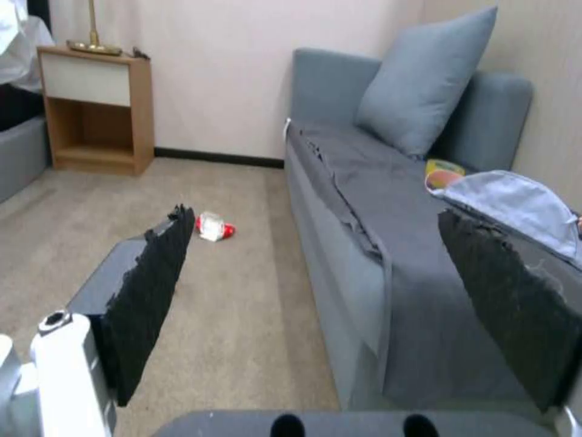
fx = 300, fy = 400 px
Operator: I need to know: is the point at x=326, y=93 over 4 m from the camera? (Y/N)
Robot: N
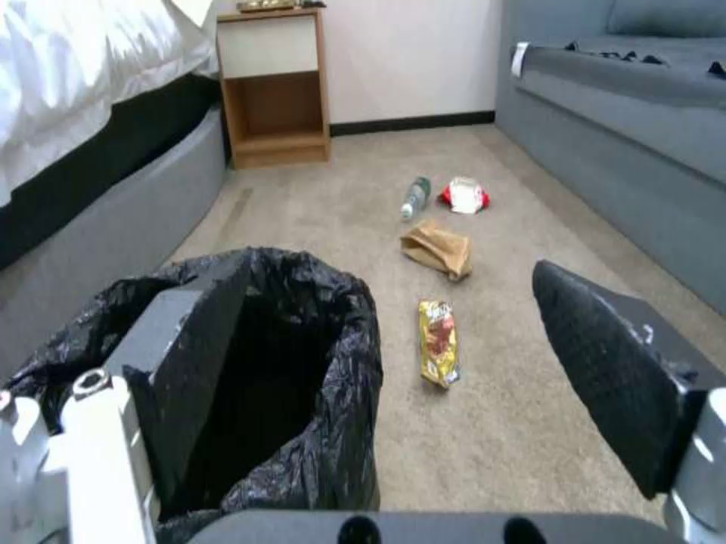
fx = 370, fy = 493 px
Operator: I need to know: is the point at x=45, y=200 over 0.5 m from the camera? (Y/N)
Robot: Y
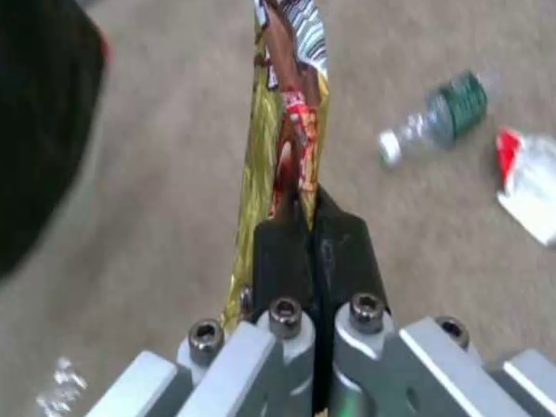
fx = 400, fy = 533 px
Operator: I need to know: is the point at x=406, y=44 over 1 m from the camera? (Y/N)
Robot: N
